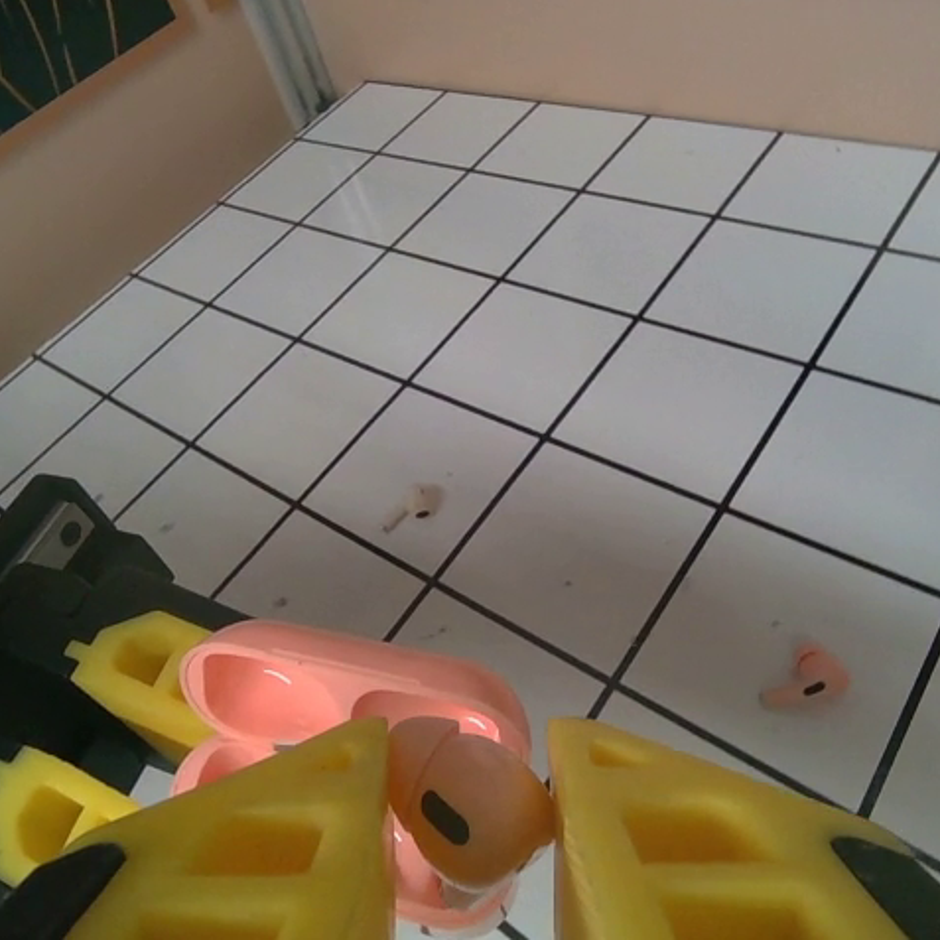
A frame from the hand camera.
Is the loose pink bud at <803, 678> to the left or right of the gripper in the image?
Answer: right
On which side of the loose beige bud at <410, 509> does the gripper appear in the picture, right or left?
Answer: right
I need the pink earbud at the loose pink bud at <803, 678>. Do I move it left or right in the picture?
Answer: right
